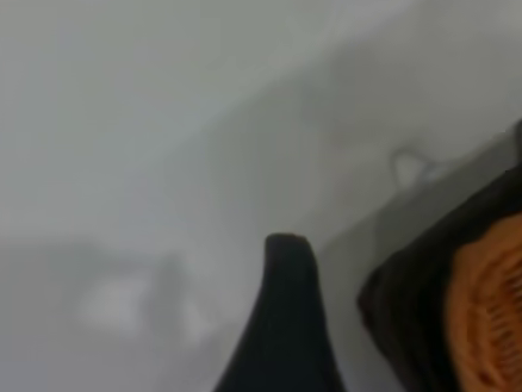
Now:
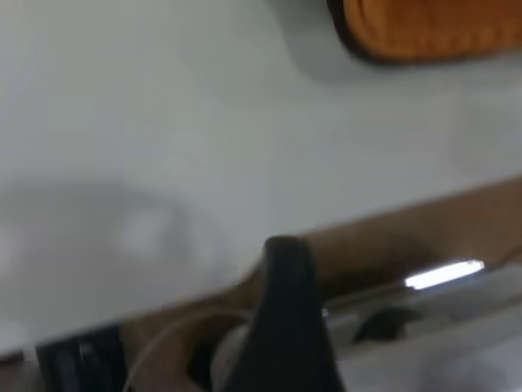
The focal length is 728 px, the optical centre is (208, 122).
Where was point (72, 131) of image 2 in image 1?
out of view
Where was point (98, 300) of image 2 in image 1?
out of view
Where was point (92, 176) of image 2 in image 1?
out of view
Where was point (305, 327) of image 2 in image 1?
on the gripper
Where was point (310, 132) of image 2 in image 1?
out of view
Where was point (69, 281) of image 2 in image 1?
out of view
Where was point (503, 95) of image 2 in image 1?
out of view
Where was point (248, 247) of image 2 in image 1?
out of view
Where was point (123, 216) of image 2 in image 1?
out of view
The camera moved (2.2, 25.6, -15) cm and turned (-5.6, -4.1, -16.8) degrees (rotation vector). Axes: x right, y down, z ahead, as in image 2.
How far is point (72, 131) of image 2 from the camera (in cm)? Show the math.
Same point in image 1: out of view, so can't triangulate
Depth: about 48.3 cm
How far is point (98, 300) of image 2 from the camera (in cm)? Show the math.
Same point in image 1: out of view, so can't triangulate
Depth: about 46.5 cm
